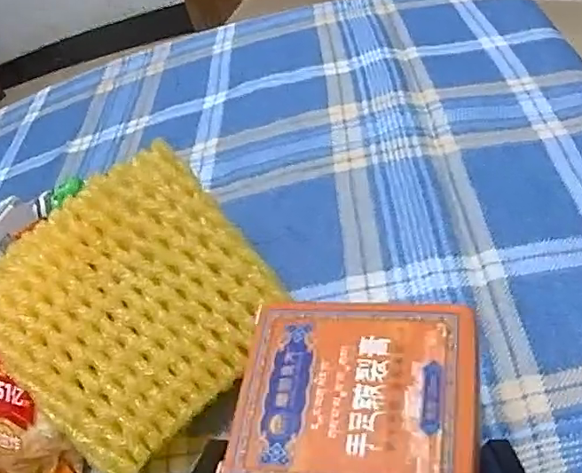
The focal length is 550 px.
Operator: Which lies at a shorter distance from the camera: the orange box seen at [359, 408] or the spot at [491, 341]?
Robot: the orange box seen at [359, 408]
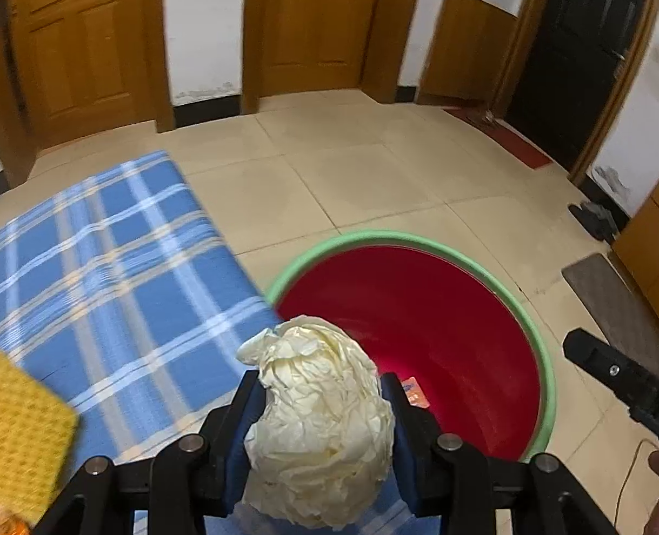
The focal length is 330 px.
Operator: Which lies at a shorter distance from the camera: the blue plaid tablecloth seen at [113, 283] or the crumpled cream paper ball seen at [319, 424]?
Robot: the crumpled cream paper ball
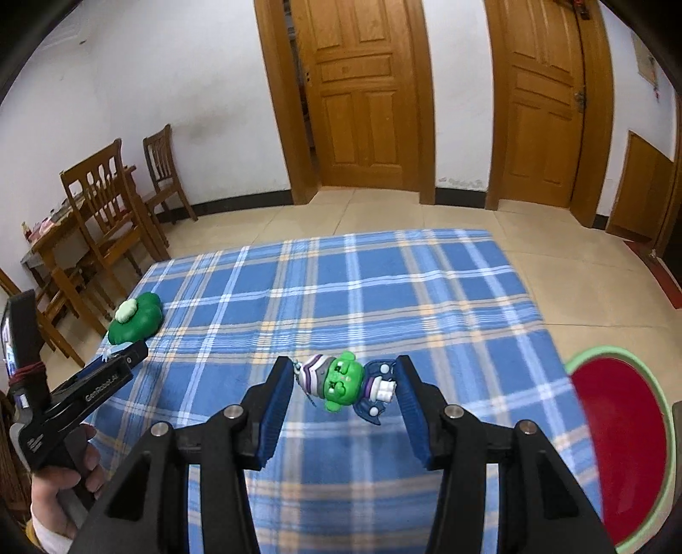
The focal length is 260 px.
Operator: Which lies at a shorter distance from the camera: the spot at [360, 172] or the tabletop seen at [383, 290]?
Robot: the tabletop seen at [383, 290]
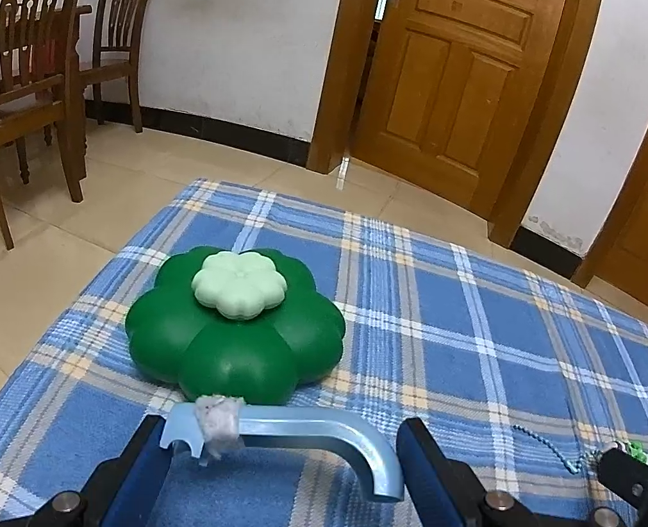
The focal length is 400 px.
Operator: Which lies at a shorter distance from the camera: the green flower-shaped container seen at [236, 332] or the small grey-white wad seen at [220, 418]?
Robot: the small grey-white wad
